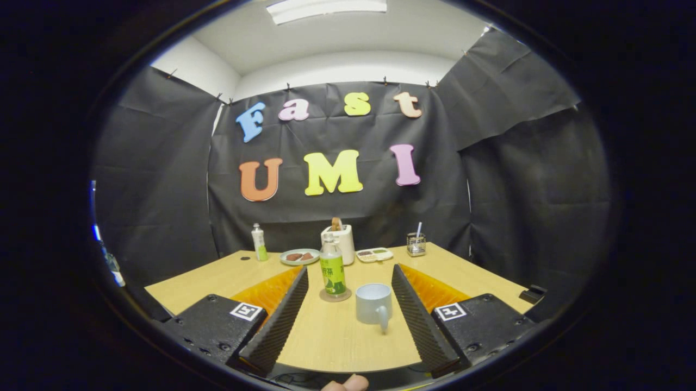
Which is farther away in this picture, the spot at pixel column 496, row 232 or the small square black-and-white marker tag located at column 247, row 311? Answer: the spot at pixel column 496, row 232
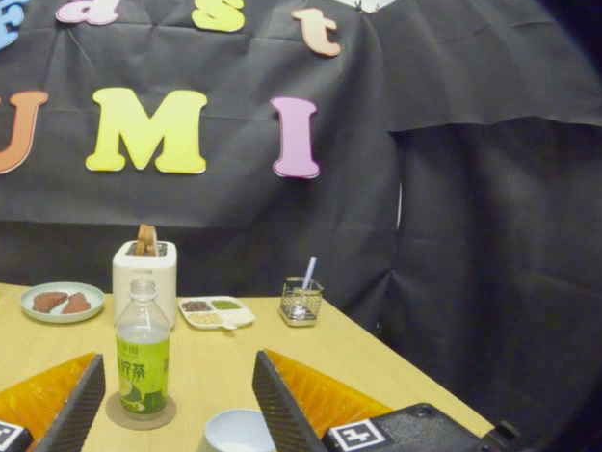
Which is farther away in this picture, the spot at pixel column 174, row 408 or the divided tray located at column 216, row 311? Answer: the divided tray located at column 216, row 311
